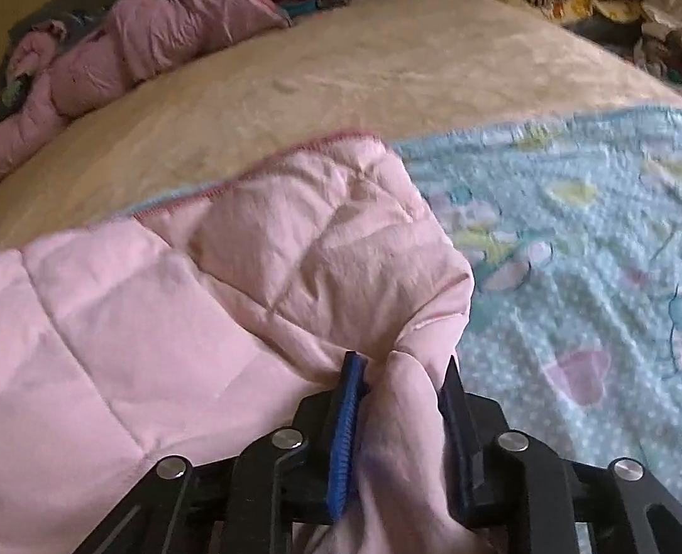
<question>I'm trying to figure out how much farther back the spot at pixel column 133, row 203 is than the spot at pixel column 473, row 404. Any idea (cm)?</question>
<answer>The camera's distance to the spot at pixel column 133, row 203 is greater than its distance to the spot at pixel column 473, row 404 by 27.8 centimetres.</answer>
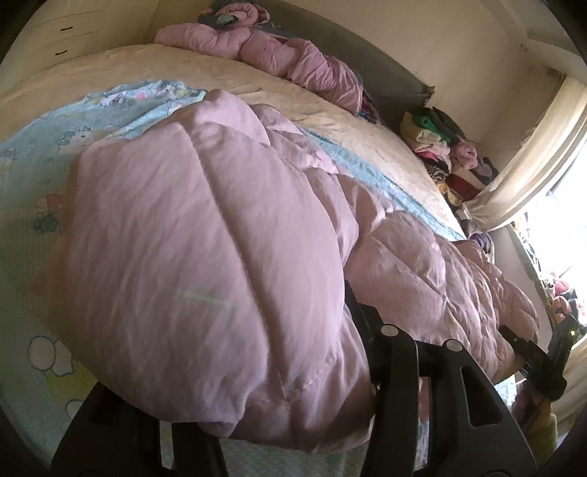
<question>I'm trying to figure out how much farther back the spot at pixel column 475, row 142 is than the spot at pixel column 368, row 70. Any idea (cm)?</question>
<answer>The camera's distance to the spot at pixel column 475, row 142 is greater than its distance to the spot at pixel column 368, row 70 by 38.3 centimetres.</answer>
